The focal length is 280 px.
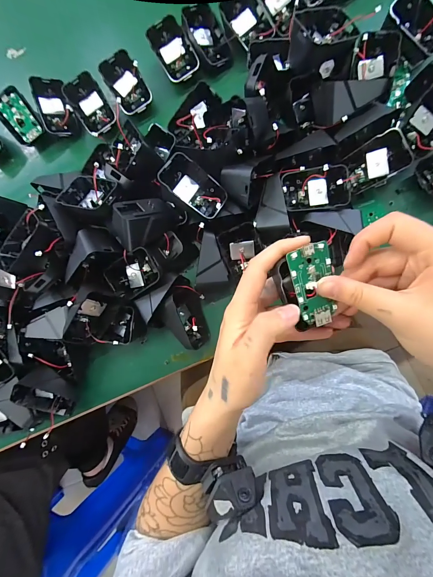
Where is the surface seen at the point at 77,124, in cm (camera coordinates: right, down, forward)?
(-19.3, -22.9, 38.6)

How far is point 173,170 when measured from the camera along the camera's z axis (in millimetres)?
285

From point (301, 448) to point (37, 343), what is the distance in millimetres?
333

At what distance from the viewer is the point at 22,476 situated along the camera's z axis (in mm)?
486

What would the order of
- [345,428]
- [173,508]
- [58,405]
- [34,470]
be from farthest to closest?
[34,470]
[58,405]
[345,428]
[173,508]

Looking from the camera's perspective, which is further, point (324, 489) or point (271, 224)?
point (271, 224)

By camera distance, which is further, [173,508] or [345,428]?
[345,428]

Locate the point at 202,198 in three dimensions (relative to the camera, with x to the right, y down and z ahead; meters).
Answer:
(-0.015, -0.098, 0.304)

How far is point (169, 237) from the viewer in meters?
0.320

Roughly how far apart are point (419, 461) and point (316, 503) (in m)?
0.088

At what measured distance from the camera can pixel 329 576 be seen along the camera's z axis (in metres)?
0.174

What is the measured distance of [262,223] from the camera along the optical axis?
0.303 meters

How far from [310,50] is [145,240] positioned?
254mm

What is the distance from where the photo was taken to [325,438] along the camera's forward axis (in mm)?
292

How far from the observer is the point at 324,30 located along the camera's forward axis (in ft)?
0.965

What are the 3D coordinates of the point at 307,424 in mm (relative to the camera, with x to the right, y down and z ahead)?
(102, 153, 312)

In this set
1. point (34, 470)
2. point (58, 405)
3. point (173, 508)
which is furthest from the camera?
point (34, 470)

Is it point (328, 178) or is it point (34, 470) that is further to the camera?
point (34, 470)

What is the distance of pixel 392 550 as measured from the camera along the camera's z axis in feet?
0.572

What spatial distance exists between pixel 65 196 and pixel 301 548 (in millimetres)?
384

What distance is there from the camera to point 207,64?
35.6 cm

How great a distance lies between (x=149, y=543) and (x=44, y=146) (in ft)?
1.673

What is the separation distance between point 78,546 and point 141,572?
563 millimetres
